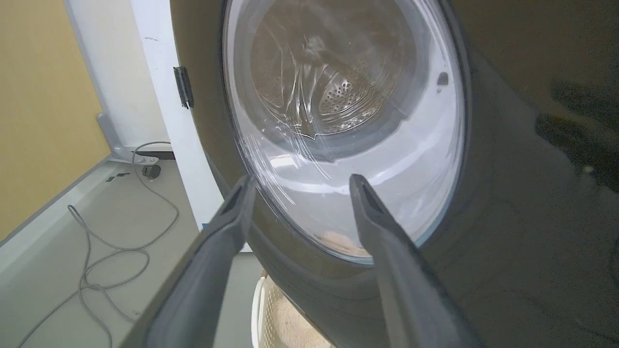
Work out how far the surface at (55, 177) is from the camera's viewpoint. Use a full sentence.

The surface at (55, 177) lies at roughly 74.1 centimetres from the camera.

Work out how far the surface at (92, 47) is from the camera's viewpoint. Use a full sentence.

The surface at (92, 47) lies at roughly 80.0 centimetres from the camera.

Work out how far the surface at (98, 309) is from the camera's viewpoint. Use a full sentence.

The surface at (98, 309) lies at roughly 53.1 centimetres from the camera.

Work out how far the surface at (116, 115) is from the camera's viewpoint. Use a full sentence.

The surface at (116, 115) lies at roughly 94.8 centimetres from the camera.

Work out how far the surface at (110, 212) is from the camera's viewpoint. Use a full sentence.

The surface at (110, 212) lies at roughly 80.1 centimetres from the camera.

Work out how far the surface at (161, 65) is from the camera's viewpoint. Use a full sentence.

The surface at (161, 65) lies at roughly 36.7 centimetres from the camera.

